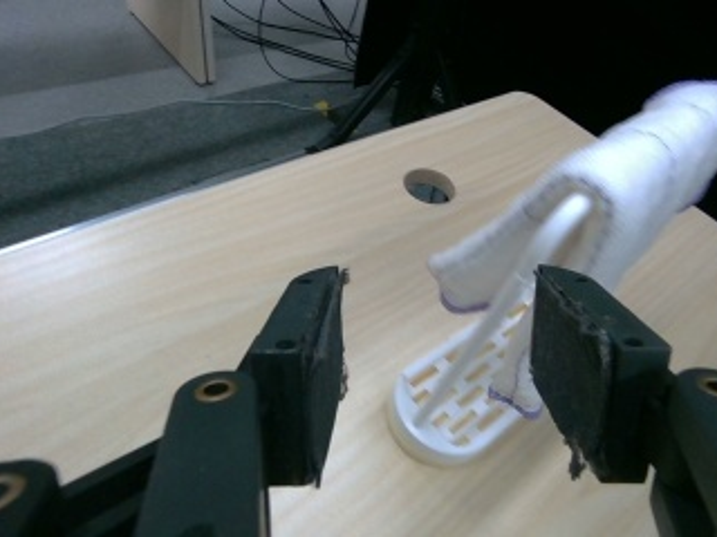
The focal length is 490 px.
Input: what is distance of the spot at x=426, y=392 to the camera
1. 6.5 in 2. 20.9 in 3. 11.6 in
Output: 3.
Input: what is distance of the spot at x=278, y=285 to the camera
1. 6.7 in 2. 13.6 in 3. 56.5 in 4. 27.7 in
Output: 2.
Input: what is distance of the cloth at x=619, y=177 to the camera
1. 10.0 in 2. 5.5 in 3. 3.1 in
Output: 2.
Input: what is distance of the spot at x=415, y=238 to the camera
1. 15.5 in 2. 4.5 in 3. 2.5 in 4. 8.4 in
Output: 1.
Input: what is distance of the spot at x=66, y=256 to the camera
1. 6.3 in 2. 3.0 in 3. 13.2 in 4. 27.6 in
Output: 3.
